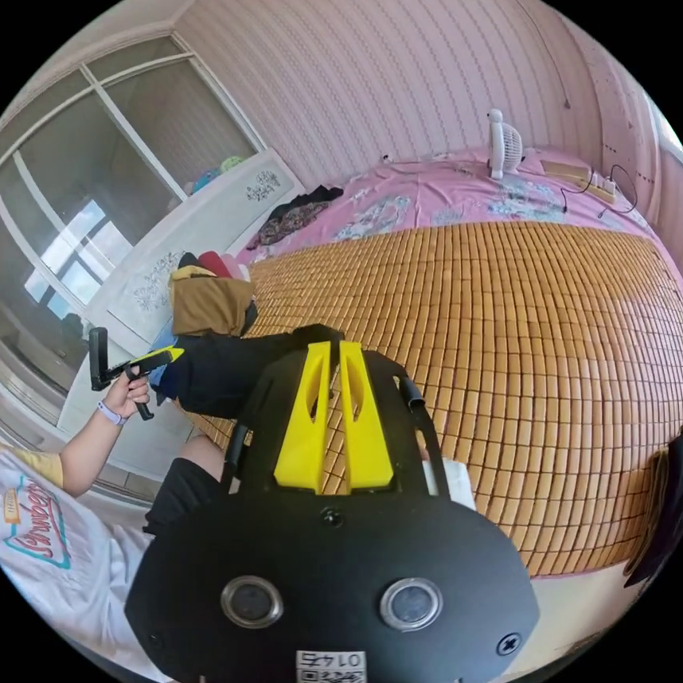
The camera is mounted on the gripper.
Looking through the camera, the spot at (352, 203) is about 1069 millimetres away.
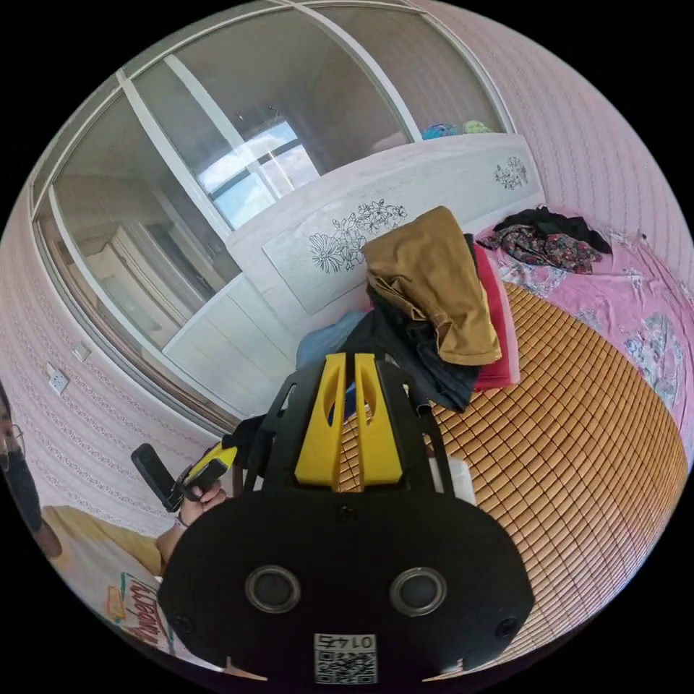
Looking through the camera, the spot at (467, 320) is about 307 millimetres away.
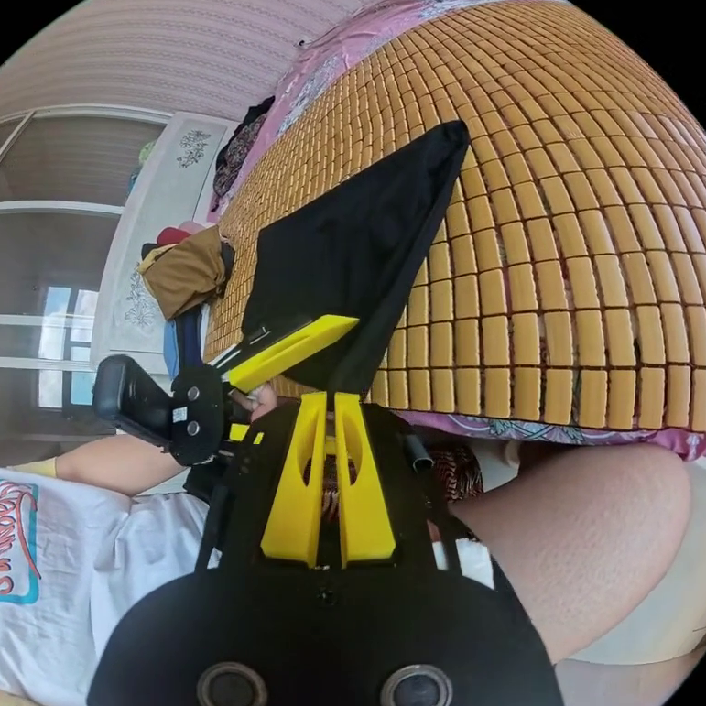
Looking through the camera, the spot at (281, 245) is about 453 millimetres away.
